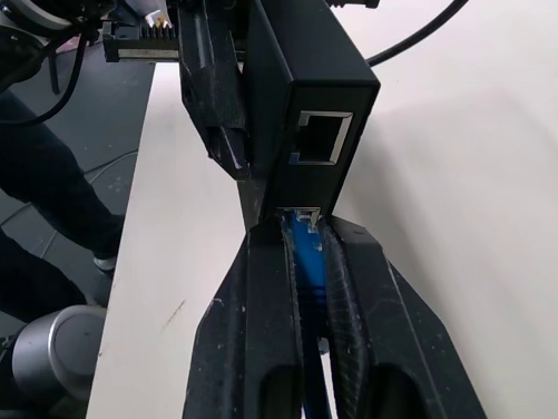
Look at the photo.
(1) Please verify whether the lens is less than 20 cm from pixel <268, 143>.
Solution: yes
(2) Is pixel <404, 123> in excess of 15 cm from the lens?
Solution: yes
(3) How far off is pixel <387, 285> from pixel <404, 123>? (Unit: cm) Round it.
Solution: 23 cm
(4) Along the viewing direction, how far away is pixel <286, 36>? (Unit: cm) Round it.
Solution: 9 cm
